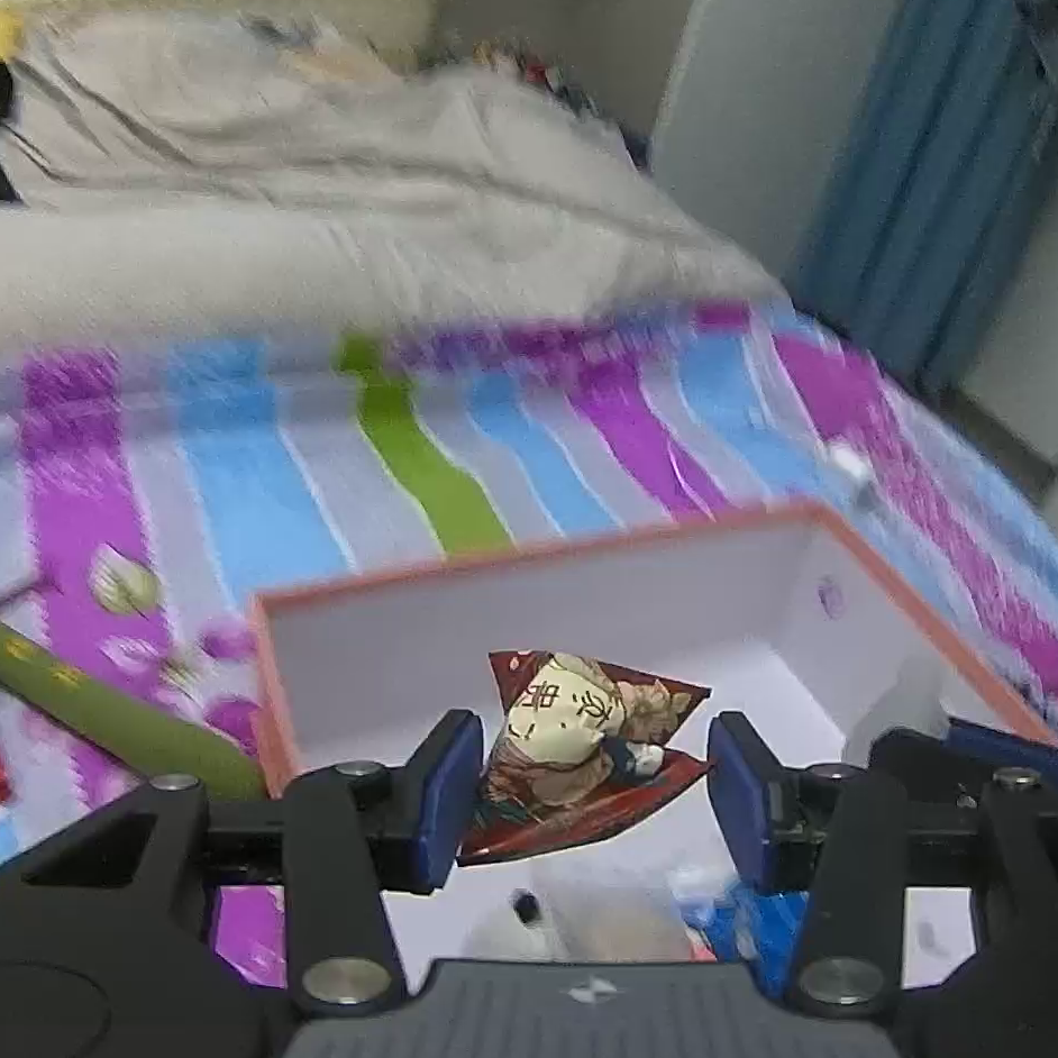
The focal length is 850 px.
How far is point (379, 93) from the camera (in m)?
1.03
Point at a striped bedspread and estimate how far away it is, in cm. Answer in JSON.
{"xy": [139, 492], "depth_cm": 51.7}
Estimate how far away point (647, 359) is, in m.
0.79
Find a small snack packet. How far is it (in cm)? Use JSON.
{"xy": [583, 760], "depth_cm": 14.7}
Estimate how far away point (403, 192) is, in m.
0.84
